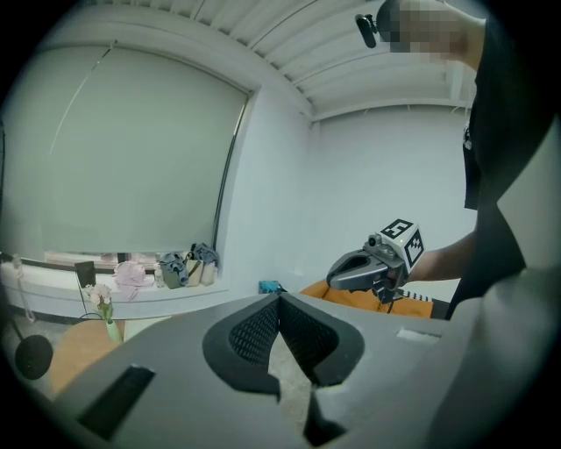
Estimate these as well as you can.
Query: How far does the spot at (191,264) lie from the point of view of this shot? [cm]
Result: around 101.5 centimeters
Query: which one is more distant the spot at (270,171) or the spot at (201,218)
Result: the spot at (270,171)
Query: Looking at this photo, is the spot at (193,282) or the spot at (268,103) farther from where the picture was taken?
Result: the spot at (268,103)
